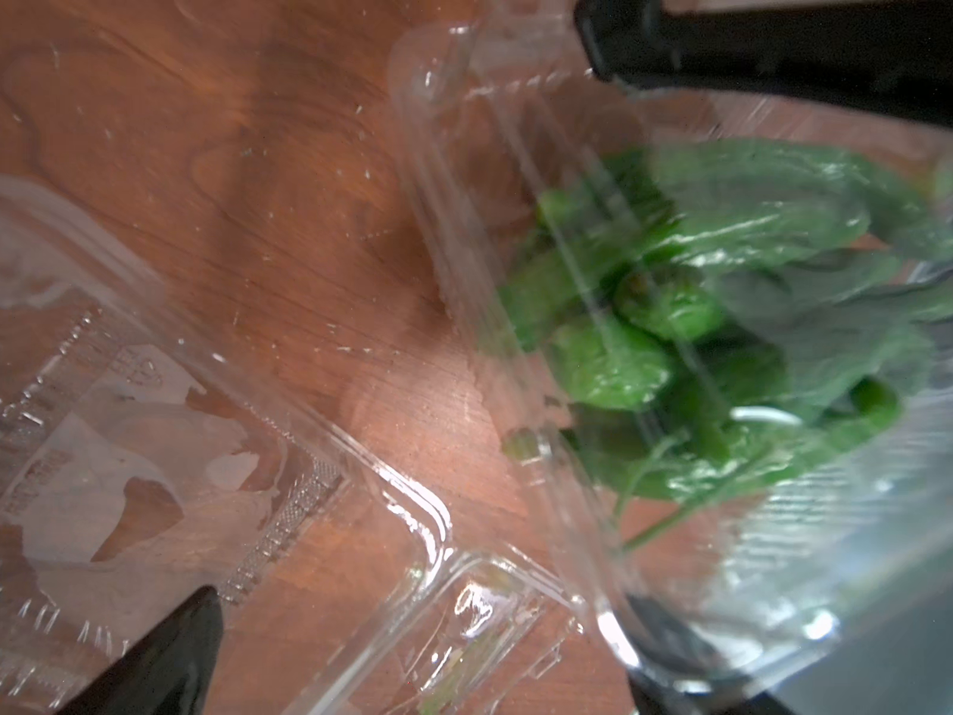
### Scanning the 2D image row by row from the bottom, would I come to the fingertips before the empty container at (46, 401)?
yes

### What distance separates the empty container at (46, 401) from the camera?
5.0 inches

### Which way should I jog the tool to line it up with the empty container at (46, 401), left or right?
left

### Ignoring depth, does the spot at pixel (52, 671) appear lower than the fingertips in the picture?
yes

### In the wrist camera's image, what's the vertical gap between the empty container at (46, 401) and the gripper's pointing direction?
up 0.8 inches

